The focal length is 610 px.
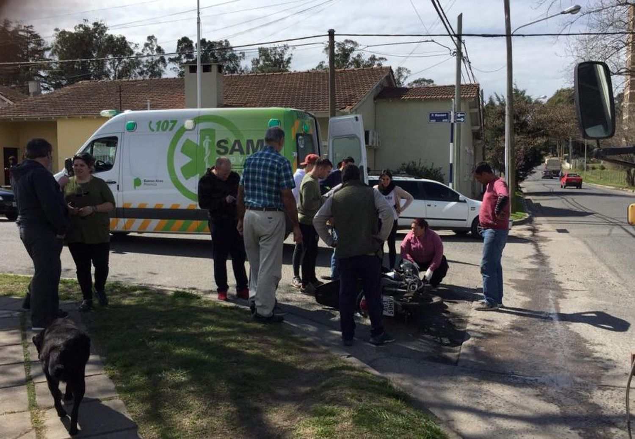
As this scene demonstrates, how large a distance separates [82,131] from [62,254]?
58.2 ft

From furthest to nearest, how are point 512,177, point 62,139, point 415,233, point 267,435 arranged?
1. point 62,139
2. point 512,177
3. point 415,233
4. point 267,435

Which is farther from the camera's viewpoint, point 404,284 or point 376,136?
point 376,136

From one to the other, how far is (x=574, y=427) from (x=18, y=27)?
4.14 meters

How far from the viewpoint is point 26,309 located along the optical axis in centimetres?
661

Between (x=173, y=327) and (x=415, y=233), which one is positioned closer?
(x=173, y=327)

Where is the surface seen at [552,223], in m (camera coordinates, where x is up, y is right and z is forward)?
(-0.13, 8.21, 21.31)

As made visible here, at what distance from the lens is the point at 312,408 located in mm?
4113

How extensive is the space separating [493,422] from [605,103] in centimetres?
239

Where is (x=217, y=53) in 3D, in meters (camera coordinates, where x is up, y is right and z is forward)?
(14.33, -8.66, 52.81)

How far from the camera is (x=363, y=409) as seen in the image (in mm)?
4035

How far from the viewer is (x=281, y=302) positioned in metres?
7.62

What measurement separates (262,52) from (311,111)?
36830 mm

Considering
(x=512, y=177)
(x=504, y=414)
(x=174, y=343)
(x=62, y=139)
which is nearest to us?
(x=504, y=414)

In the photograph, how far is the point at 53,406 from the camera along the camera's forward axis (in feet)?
13.7

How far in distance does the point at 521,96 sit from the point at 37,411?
5251 centimetres

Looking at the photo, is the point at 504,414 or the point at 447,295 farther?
the point at 447,295

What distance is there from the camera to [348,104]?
25.6 m

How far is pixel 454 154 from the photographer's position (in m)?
21.3

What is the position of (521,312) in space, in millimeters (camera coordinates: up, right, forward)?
(-1157, 2527, 7570)

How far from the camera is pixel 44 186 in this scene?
555 cm

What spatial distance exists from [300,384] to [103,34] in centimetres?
1191

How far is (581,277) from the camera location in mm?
10344
